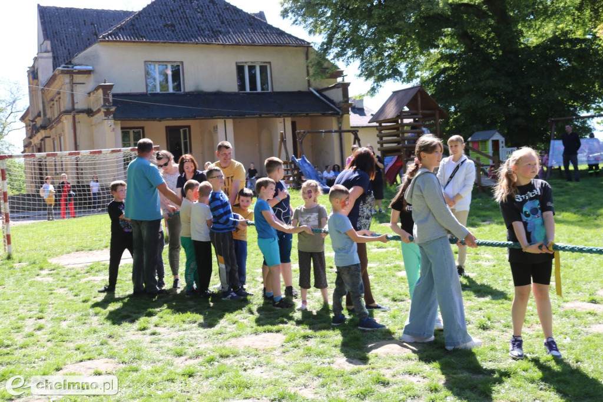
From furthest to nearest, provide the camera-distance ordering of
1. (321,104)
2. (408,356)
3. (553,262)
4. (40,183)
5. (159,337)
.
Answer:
(321,104) > (40,183) > (553,262) > (159,337) > (408,356)

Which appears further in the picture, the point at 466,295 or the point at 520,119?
the point at 520,119

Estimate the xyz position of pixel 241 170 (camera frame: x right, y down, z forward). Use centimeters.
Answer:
(-84, -43, 805)

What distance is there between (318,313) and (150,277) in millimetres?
2597

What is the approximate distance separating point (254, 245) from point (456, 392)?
25.2 ft

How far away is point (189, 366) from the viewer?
499 cm

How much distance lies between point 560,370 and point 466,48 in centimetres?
2357

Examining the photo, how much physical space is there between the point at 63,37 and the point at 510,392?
3431cm

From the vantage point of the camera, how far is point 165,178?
9.14m

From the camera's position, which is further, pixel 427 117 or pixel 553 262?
pixel 427 117

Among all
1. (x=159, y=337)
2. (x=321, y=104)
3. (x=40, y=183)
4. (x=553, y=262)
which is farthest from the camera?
(x=321, y=104)

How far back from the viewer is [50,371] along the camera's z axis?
5.04m

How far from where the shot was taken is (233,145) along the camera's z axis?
2944 cm

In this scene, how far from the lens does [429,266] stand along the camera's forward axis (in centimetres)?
504

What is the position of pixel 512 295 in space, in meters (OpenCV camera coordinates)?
(2.47, 1.10, 6.80)

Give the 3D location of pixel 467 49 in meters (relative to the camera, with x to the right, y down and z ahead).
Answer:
(7.37, -6.69, 25.75)

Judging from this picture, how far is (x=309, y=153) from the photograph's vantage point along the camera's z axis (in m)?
31.5

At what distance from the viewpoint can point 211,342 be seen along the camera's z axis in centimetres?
570

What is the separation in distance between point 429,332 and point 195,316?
9.19 ft

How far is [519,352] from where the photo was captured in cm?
474

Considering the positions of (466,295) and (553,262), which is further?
(553,262)

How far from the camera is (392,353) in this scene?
504 cm

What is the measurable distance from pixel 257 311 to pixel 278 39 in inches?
985
